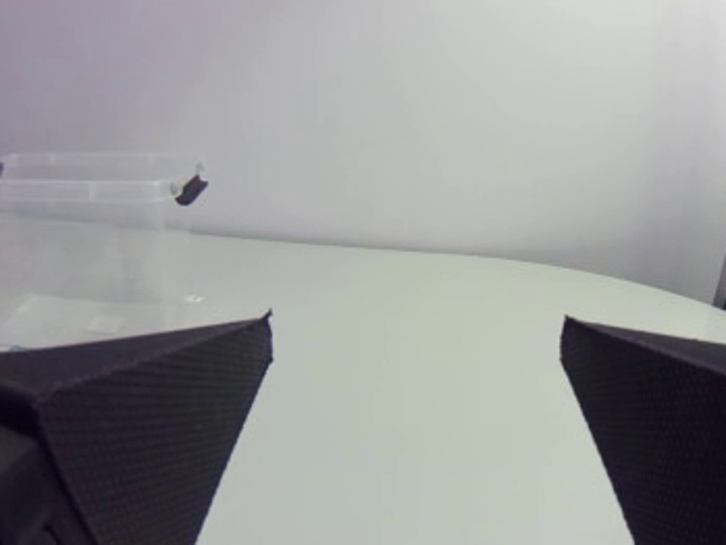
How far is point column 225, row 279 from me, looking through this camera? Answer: around 638 mm
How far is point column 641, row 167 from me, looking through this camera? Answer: around 731 mm
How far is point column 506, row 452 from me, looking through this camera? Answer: around 339 mm
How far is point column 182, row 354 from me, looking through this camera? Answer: around 72 mm
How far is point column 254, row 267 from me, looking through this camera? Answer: around 688 mm
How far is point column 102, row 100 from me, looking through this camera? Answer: around 760 mm
